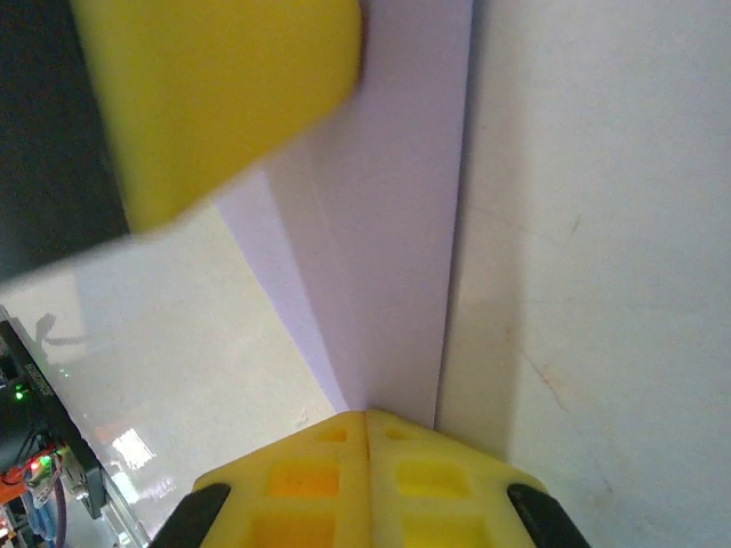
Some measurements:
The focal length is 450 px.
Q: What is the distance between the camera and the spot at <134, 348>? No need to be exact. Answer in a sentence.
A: In this image, the depth of the spot at <134, 348> is roughly 18 cm.
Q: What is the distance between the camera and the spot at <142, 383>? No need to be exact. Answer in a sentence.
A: In this image, the depth of the spot at <142, 383> is roughly 19 cm.
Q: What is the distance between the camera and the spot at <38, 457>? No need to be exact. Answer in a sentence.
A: In this image, the depth of the spot at <38, 457> is roughly 35 cm.
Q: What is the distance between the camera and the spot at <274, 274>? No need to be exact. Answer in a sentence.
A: In this image, the depth of the spot at <274, 274> is roughly 10 cm.
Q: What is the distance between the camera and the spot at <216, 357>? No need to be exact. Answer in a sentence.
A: In this image, the depth of the spot at <216, 357> is roughly 13 cm.
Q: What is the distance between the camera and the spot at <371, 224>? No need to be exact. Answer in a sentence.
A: In this image, the depth of the spot at <371, 224> is roughly 8 cm.
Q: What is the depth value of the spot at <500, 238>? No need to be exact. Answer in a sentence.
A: Measured from the camera, the spot at <500, 238> is 6 cm away.
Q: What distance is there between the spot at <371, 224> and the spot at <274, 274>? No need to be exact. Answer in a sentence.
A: The spot at <371, 224> and the spot at <274, 274> sit about 3 cm from each other.
